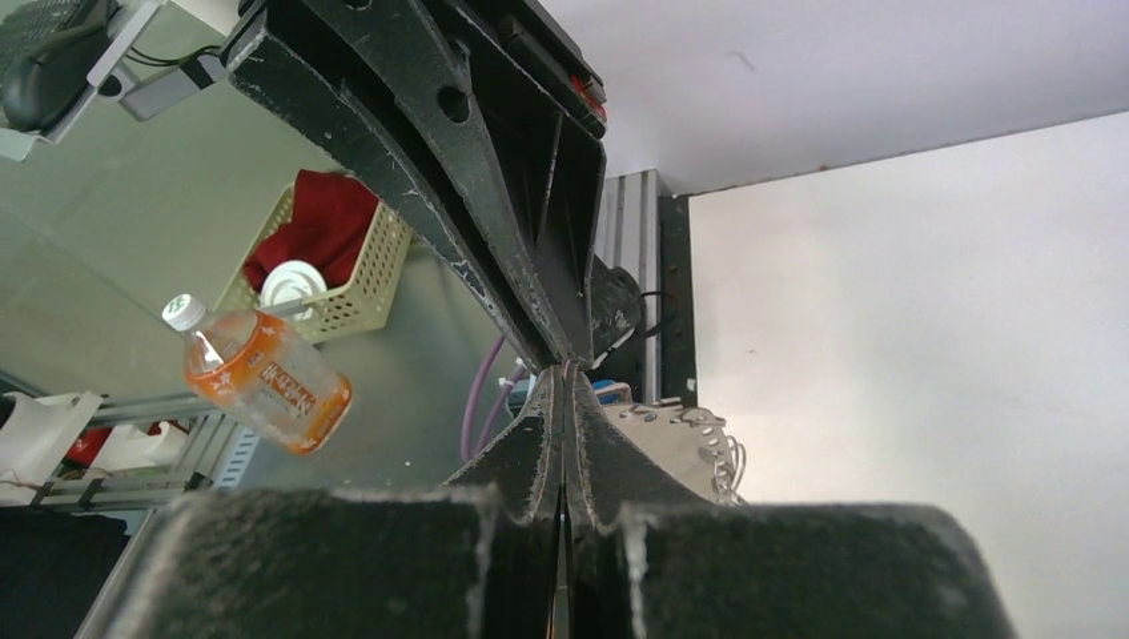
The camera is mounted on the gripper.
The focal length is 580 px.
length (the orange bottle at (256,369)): 19.7 cm.
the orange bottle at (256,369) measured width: 9.7 cm.
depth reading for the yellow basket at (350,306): 67.2 cm.
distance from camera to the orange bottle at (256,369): 52.9 cm.
